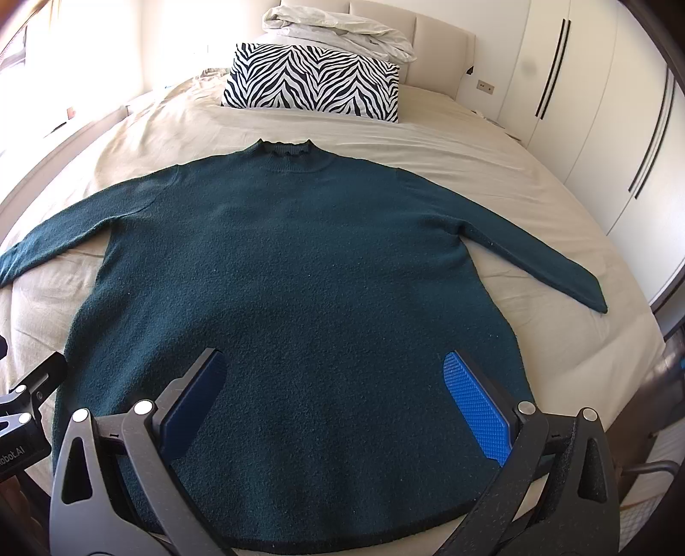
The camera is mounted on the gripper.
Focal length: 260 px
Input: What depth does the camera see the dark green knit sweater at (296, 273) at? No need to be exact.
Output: Around 31 cm.
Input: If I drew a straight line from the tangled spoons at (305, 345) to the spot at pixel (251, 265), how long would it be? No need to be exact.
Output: Tangled spoons not visible.
